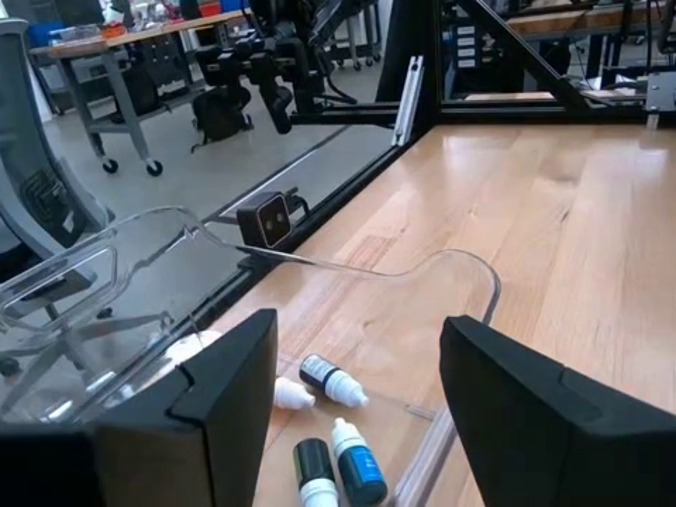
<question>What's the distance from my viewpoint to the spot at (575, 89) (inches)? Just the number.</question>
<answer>25.0</answer>
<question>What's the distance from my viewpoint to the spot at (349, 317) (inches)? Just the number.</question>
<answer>13.9</answer>
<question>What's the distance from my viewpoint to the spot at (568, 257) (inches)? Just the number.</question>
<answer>15.0</answer>
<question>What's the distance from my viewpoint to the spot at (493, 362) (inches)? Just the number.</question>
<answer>3.1</answer>
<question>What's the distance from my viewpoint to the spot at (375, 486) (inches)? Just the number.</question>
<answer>8.4</answer>
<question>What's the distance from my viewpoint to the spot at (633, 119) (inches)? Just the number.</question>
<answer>24.2</answer>
